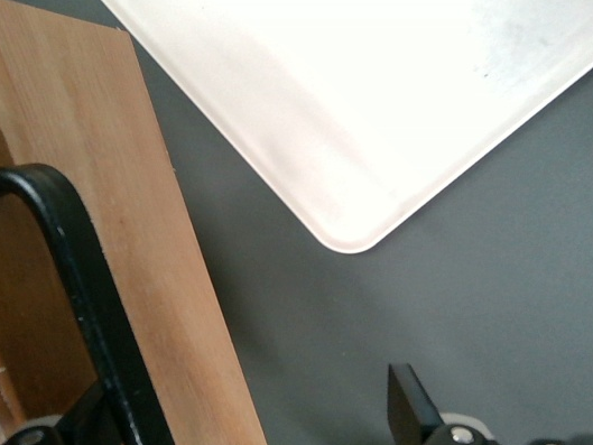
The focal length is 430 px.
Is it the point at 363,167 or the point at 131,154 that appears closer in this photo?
the point at 131,154

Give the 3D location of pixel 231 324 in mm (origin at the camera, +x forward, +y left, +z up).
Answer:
(447, 68, -106)

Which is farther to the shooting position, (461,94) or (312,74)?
(312,74)

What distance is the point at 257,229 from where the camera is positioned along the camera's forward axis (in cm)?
40.8

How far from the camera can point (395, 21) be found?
323 millimetres

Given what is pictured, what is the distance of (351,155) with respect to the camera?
0.357 metres

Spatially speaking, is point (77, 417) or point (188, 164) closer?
point (77, 417)

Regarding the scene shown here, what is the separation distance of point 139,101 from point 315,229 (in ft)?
0.658

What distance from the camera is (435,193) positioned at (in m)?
0.343

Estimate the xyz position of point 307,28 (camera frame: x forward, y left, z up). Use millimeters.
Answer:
(343, -9, 154)

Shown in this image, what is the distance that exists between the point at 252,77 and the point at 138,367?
296mm

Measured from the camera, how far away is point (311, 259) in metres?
0.398

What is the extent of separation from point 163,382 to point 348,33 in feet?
0.922

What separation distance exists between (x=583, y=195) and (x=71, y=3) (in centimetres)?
47.3

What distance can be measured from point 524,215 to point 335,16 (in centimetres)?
21.0

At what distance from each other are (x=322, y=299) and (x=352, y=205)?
0.097 m

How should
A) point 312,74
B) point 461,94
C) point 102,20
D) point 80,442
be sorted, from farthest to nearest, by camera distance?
point 102,20
point 312,74
point 461,94
point 80,442

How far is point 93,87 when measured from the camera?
0.632 feet

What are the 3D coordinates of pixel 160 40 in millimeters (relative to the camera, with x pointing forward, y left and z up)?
(385, 122, 164)

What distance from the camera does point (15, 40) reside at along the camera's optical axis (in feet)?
0.519

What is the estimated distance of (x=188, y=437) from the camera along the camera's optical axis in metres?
0.190

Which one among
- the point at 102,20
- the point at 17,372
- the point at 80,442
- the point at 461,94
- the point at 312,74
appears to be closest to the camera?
the point at 80,442

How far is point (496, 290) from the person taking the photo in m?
0.353
